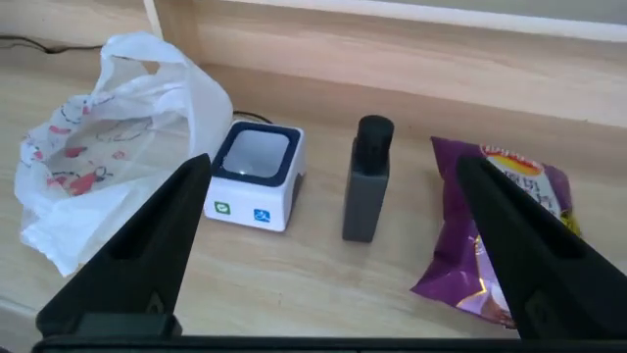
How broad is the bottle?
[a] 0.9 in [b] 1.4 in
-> [b]
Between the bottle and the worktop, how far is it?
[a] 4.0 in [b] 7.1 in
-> [a]
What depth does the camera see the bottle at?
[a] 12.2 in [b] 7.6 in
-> [a]
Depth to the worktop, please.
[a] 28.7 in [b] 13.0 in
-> [b]
